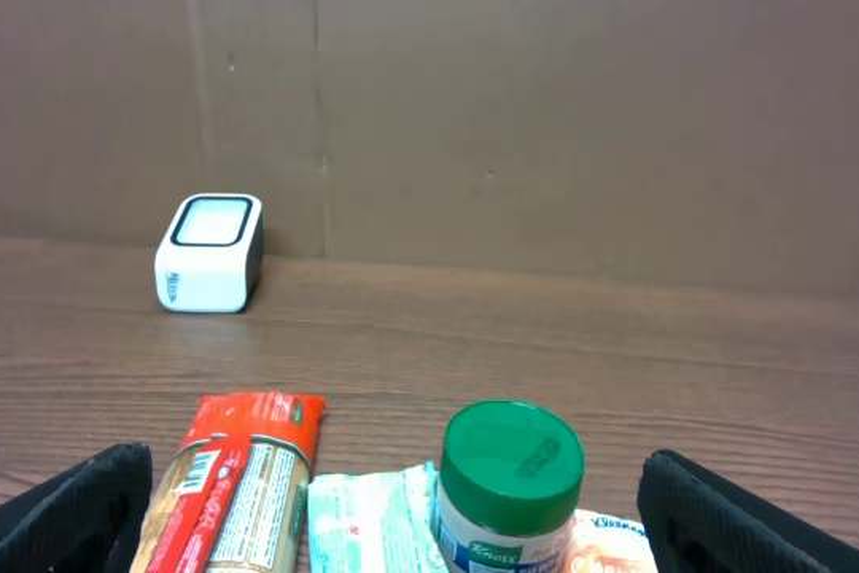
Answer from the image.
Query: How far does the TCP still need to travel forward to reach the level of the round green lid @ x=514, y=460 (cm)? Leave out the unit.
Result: 10.7
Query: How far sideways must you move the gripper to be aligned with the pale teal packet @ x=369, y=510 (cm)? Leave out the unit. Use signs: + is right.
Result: -1.4
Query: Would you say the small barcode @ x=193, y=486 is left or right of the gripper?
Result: left
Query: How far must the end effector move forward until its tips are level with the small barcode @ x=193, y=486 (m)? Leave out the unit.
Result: 0.128
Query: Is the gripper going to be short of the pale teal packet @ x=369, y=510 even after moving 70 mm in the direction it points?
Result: yes
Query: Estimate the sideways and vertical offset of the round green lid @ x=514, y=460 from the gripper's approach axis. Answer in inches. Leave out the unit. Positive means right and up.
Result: +2.1, -3.8
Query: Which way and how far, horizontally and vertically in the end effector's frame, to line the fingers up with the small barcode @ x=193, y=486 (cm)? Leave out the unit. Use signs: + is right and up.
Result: -10.6, -13.6
